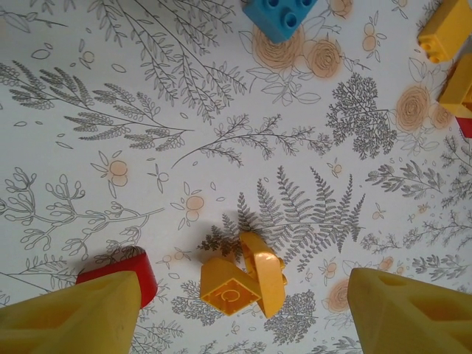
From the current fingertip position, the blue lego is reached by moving 2.2 cm right, 8.3 cm up and 13.1 cm forward.
